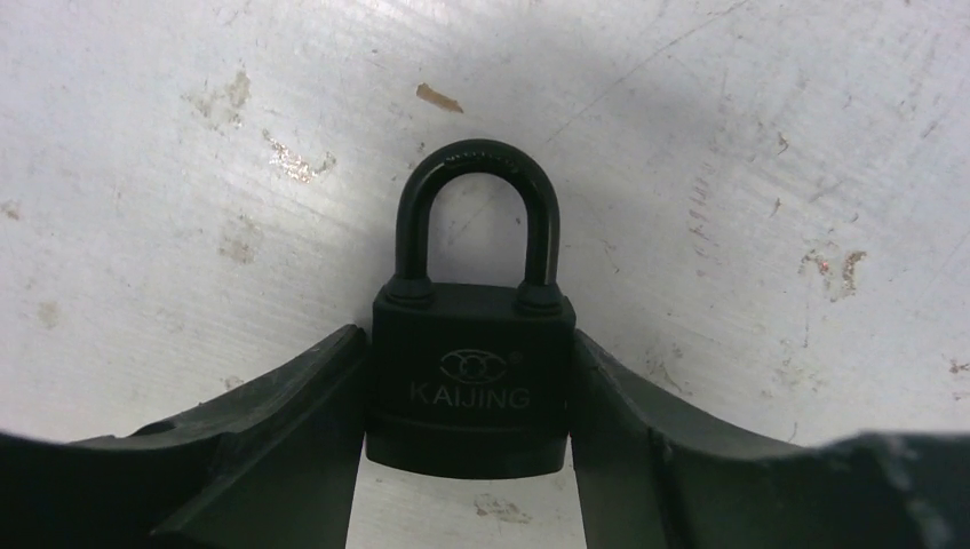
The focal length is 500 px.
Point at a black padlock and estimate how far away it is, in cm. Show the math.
Pixel: (472, 342)
Edges: (465, 478), (483, 140)
Size in the image = √((483 - 465)² + (478 - 140)²) = 338 px
Physical size ≈ 8.8 cm
Depth = focal length × physical size / size in the image = 500 × 8.8 / 338 = 13.0 cm
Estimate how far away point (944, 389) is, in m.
0.158
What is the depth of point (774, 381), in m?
0.157
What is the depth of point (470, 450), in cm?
13.1
